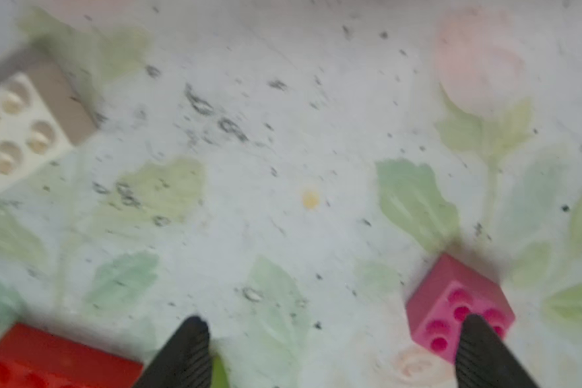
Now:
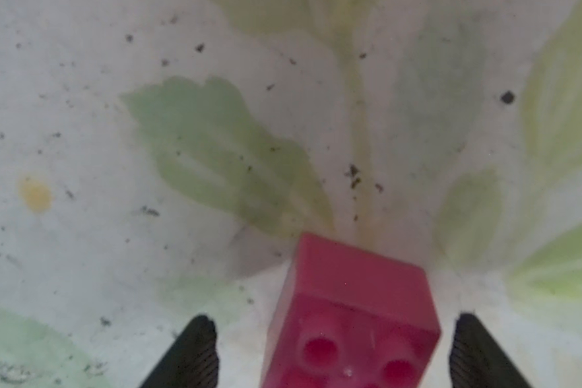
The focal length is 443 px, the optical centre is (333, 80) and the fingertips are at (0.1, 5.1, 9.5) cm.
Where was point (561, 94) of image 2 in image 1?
out of view
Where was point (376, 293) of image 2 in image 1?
[485, 291]
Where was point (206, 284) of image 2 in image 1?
[381, 268]
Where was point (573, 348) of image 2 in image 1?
[567, 349]
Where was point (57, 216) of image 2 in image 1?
[316, 213]
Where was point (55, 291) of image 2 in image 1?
[298, 253]
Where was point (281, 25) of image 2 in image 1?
[465, 147]
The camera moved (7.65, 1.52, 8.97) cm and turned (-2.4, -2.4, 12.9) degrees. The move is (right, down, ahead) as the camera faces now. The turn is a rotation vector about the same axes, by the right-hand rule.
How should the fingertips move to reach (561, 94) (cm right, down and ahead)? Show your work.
Same point in image 1: out of view, so can't triangulate
Depth by eye ≈ 9.6 cm
Right of the camera = (x - centre x) × depth / focal length = (561 - 333) × 9.6 / 443 = 4.9 cm
Down from the camera = (y - centre y) × depth / focal length = (94 - 80) × 9.6 / 443 = 0.3 cm
From the fingertips = (right, down, depth) - fingertips = (4.9, 0.3, 9.6) - (0.1, 5.1, 9.5) = (4.8, -4.8, 0.1) cm
Would closing now pinch that exact spot? no
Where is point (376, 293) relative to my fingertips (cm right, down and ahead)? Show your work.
Same point in image 1: (485, 291)
Lens distortion: small
Without the rotation = (485, 291) rotated by (2.4, 2.4, -12.9) degrees = (545, 231)
Parallax in x = 545 - 376 = 169 px
Pixels from centre = 545 - 333 = 212 px
Depth = (focal length × move right - pixels from centre × move ahead) / parallax = (443 × 7.65 - 212 × 8.97) / 169 = (3388.95 - 1901.64) / 169 = 1487.31 / 169 = 8.8 cm
Right of the camera ≈ 0.9 cm
Down from the camera ≈ 3.9 cm
From the fingertips = (right, down, depth) - fingertips = (0.9, 3.9, 8.8) - (0.1, 5.1, 9.5) = (0.8, -1.2, -0.7) cm
Would closing now pinch that exact spot? maybe
